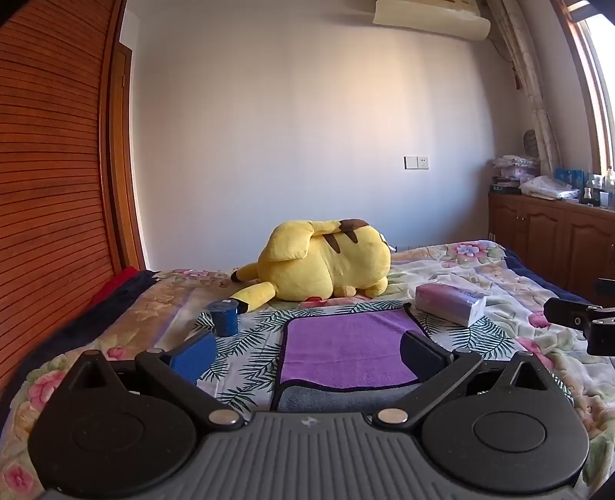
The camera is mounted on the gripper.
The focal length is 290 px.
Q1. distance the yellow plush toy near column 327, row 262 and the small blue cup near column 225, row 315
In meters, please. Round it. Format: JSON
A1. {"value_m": 0.33}

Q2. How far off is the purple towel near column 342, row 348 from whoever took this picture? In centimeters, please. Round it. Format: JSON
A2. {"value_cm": 50}

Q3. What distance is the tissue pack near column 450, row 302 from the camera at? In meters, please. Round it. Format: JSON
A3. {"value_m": 0.55}

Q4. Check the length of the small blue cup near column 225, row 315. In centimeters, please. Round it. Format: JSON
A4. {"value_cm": 8}

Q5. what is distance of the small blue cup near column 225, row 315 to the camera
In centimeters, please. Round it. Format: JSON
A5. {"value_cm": 56}

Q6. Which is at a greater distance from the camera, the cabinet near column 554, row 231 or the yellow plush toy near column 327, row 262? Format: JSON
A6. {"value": "cabinet"}

